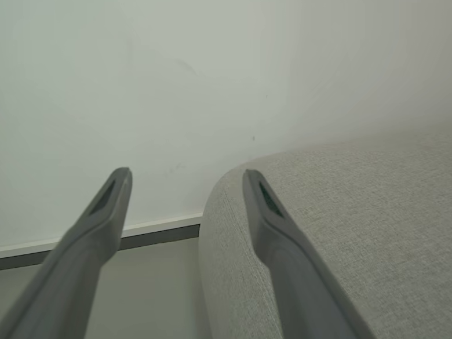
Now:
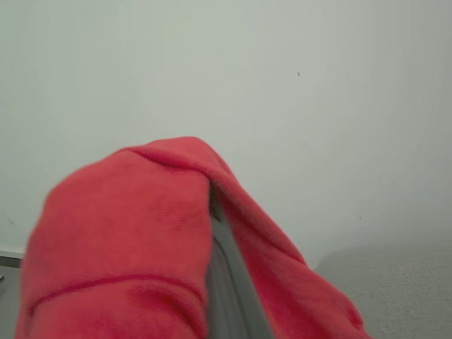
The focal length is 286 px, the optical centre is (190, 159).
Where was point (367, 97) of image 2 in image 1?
[249, 5]
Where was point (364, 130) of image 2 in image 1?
[249, 45]
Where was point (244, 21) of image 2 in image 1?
out of view
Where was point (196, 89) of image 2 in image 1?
[40, 0]
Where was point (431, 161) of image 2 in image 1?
[314, 76]
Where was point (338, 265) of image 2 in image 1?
[233, 193]
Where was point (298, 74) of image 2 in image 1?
out of view
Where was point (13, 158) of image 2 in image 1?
out of view
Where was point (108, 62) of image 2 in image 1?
out of view
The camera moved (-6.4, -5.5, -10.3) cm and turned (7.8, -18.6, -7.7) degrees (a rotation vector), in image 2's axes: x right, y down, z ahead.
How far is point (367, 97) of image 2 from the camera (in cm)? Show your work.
Same point in image 1: (249, 5)
Lens distortion: small
With the camera's turn undone = (249, 5) rotated by (-7.8, 18.6, 7.7) degrees = (369, 51)
Shift in y = 51 - 97 = -46 px
Pixels from centre = 51 - 159 = -108 px
Depth = (focal length × move down - pixels from centre × move ahead) / shift = (286 × (-5.5) - (-108) × (-10.3)) / (-46) = (-1573 - 1112.4) / (-46) = -2685.4 / (-46) = 58.4 cm
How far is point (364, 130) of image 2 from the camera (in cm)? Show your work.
Same point in image 1: (249, 45)
Lens distortion: small
With the camera's turn undone = (249, 45) rotated by (-7.8, 18.6, 7.7) degrees = (366, 92)
Shift in y = 92 - 130 = -38 px
Pixels from centre = 92 - 159 = -67 px
Depth = (focal length × move down - pixels from centre × move ahead) / shift = (286 × (-5.5) - (-67) × (-10.3)) / (-38) = (-1573 - 690.1) / (-38) = -2263.1 / (-38) = 59.6 cm
